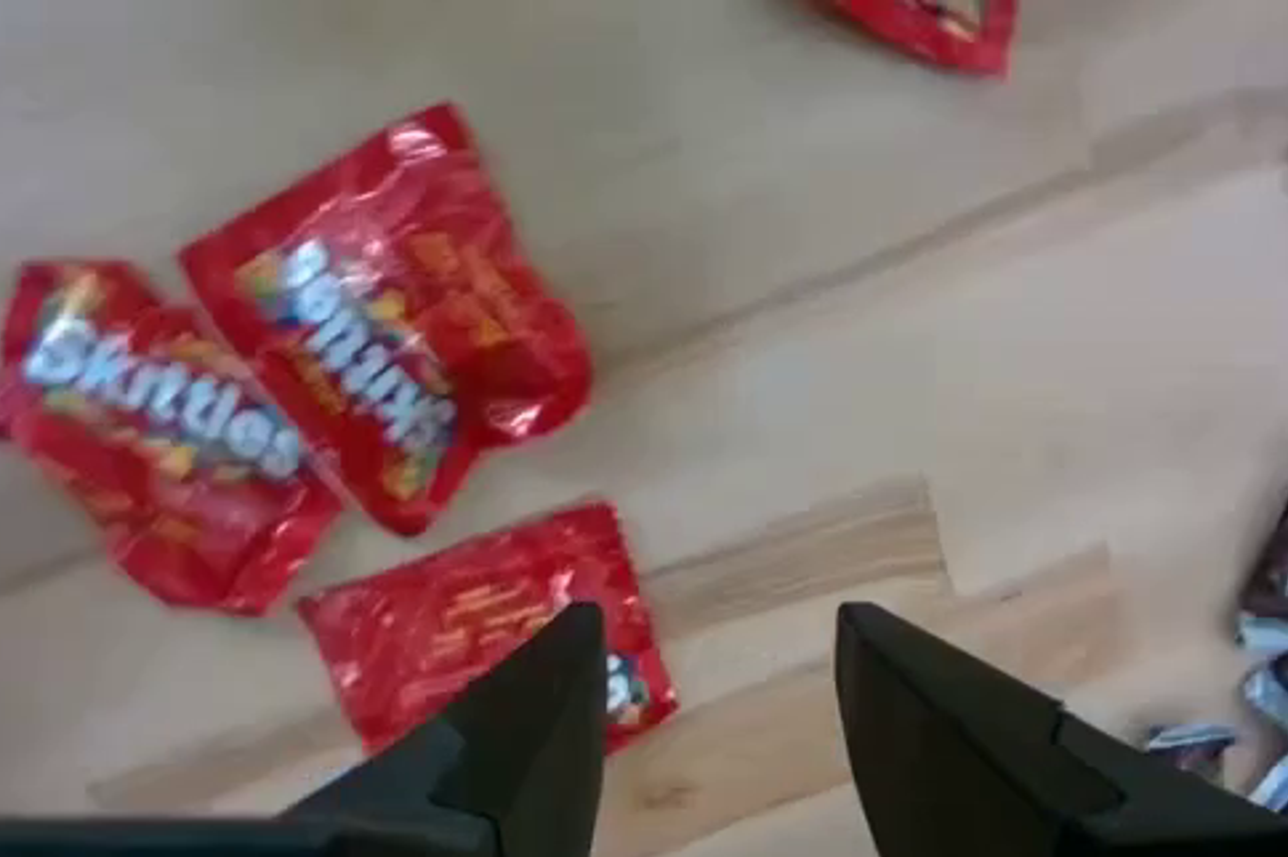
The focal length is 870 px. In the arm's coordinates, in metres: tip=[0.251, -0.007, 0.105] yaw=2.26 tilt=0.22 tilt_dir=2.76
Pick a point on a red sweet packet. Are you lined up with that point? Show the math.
Red sweet packet: at (145, 424)
Going straight down, the gripper lands at: (598, 456)
Gap right in the image ≈ -0.101 m
Gap up in the image ≈ 0.014 m
Image right, in the arm's axes = (cos(yaw), sin(yaw)) = (cos(2.26), sin(2.26)) = (-0.636, 0.772)
Image up, in the arm's axes = (-sin(yaw), cos(yaw)) = (-0.772, -0.636)
Move = gap right · image right + gap up · image up = -0.101 · (-0.636, 0.772) + 0.014 · (-0.772, -0.636) = (0.053, -0.087) m
Goal = tip + move = (0.251, -0.007) + (0.053, -0.087) = (0.304, -0.094) m
Length of the move = √(0.053² + (-0.087)²) = 0.102 m
Lined up (within 0.02 m)? 0.102 ≥ 0.02, so no
